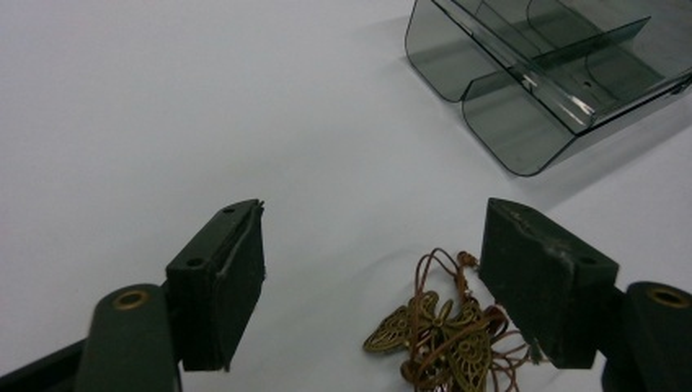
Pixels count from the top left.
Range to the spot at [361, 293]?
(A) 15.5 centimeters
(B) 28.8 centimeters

(A) 15.5 centimeters

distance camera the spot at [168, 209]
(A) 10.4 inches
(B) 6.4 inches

(B) 6.4 inches

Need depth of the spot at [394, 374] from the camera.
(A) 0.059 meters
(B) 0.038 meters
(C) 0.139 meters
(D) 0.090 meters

(C) 0.139 meters

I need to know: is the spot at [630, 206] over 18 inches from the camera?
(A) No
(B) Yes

(A) No

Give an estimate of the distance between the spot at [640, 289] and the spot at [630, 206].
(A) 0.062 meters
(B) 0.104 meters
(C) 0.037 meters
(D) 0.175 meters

(D) 0.175 meters

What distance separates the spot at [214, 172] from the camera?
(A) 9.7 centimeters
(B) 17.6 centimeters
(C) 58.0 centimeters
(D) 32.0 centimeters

(B) 17.6 centimeters

